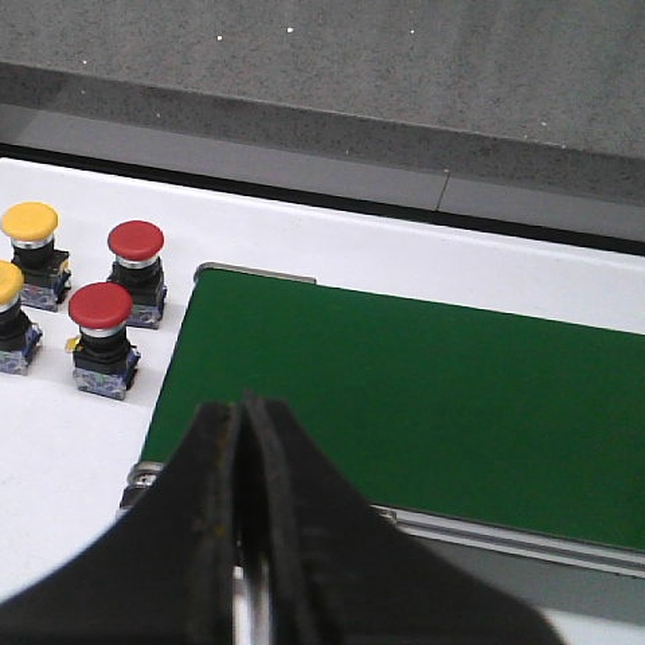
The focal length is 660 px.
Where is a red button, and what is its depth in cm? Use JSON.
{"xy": [136, 241], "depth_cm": 44.4}
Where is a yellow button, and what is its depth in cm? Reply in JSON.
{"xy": [31, 221], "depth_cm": 45.2}
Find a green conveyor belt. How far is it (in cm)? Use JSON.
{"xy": [515, 422], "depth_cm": 36.3}
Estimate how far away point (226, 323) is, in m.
0.404
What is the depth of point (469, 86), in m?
0.596
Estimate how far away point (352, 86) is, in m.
0.581
